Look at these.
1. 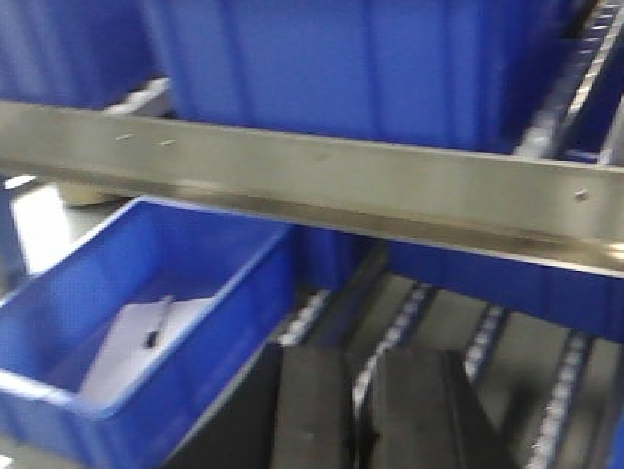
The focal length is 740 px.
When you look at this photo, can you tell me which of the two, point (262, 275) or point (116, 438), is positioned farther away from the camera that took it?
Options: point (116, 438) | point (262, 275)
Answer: point (262, 275)
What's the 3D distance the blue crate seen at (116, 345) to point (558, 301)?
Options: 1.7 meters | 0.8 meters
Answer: 0.8 meters
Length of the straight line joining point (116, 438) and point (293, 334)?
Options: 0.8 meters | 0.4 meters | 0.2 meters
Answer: 0.4 meters
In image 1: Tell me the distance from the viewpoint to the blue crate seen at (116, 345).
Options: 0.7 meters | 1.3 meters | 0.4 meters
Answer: 1.3 meters
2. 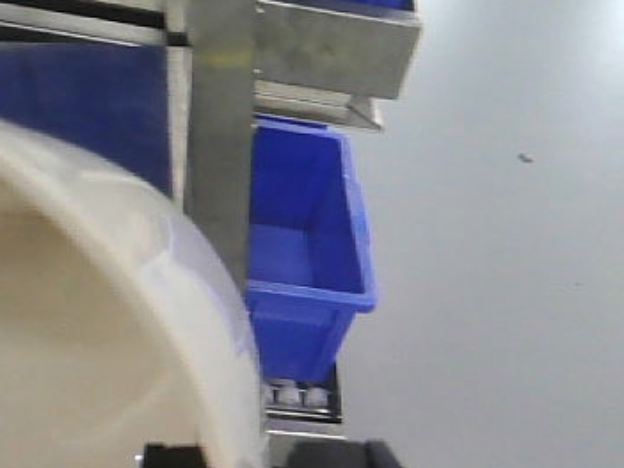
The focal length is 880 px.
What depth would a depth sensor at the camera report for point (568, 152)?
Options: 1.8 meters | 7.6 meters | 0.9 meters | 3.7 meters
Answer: 1.8 meters
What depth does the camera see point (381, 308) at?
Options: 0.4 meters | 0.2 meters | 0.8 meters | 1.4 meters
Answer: 1.4 meters
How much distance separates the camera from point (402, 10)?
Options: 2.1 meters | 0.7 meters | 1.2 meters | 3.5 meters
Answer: 0.7 meters
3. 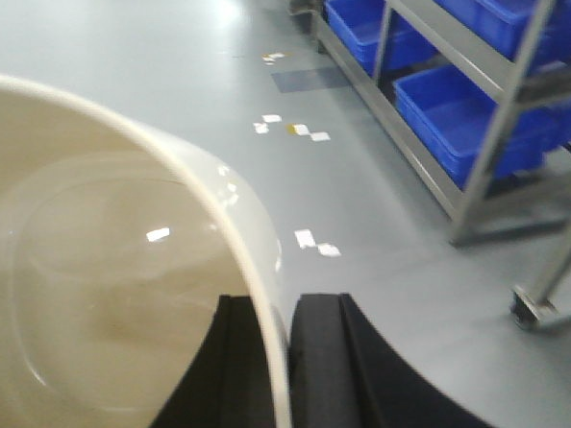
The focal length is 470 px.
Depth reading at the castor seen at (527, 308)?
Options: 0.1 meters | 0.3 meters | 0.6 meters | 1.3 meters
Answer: 1.3 meters
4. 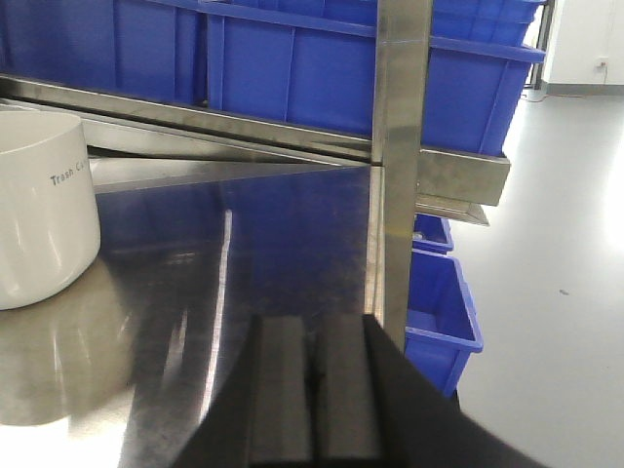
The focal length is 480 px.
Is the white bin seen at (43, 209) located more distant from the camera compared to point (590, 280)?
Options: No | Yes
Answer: No
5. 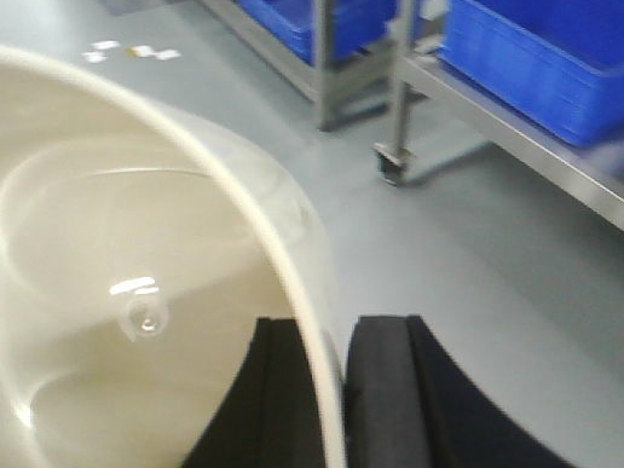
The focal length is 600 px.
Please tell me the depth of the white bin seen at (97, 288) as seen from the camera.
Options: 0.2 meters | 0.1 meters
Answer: 0.2 meters
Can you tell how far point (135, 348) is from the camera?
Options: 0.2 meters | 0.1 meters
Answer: 0.2 meters
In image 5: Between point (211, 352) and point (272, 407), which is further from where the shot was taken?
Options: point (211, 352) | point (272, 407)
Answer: point (211, 352)
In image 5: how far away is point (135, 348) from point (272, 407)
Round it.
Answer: 0.1 meters
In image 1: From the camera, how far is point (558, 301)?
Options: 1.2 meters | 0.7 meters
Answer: 1.2 meters
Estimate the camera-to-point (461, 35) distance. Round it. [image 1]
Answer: 0.6 meters
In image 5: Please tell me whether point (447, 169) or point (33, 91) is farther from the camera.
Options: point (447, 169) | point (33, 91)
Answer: point (447, 169)
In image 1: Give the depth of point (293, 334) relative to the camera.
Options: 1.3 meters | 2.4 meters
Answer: 1.3 meters
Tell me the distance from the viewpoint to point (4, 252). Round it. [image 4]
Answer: 0.3 meters
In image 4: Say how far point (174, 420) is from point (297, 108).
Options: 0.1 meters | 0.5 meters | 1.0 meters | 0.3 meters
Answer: 0.5 meters
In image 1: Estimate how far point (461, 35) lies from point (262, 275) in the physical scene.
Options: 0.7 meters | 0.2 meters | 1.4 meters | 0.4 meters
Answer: 0.7 meters
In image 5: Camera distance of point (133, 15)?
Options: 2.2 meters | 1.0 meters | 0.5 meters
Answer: 2.2 meters
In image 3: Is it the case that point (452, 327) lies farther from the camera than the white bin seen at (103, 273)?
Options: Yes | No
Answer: Yes
